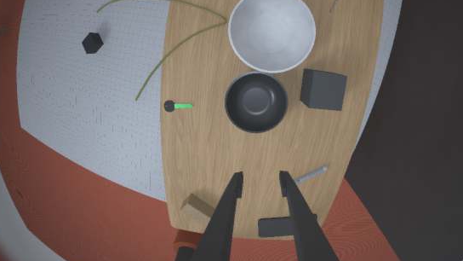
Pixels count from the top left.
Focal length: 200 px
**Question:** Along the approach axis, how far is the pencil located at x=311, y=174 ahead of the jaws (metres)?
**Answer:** ~0.219 m.

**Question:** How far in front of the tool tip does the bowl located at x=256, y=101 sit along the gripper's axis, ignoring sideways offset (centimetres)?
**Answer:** ~21.2 cm.

